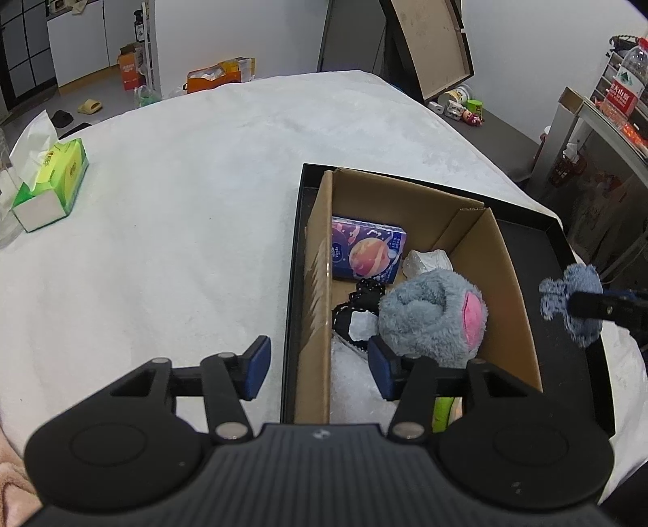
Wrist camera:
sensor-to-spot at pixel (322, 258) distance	0.18 metres
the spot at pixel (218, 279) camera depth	0.28 metres
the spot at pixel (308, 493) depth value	0.04 metres
